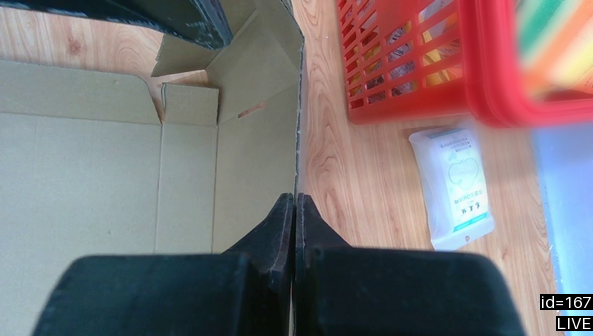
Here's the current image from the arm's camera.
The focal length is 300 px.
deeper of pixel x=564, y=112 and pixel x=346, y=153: pixel x=346, y=153
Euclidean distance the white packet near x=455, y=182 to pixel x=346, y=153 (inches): 5.5
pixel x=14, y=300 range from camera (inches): 11.4
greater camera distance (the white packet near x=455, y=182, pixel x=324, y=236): white packet near x=455, y=182
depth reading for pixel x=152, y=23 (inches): 4.1
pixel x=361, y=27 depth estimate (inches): 12.2
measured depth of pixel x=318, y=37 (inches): 14.7
